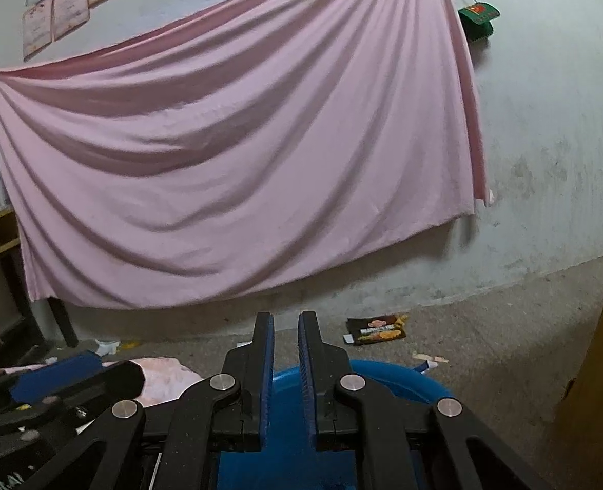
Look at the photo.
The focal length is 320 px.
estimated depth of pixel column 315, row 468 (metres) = 0.370
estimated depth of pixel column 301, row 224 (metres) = 0.967
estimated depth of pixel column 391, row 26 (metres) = 0.805
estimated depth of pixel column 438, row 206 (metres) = 0.960
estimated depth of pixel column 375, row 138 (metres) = 0.911
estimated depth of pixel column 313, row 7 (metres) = 0.794
